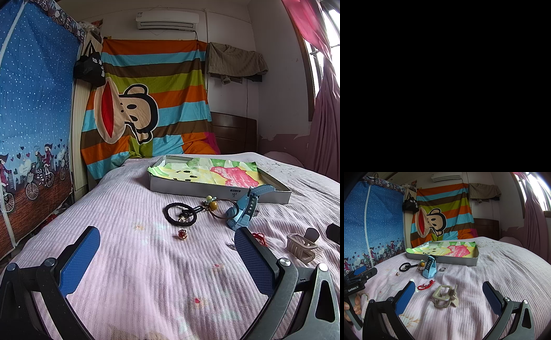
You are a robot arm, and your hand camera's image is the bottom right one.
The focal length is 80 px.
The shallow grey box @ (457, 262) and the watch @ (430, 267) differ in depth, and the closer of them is the watch.
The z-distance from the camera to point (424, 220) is one hundred forty-two centimetres.
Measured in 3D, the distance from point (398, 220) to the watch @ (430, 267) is one hundred twenty-three centimetres.
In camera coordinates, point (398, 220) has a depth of ninety-nine centimetres.
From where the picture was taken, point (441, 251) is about forty-seven centimetres away.
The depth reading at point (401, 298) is seven centimetres.
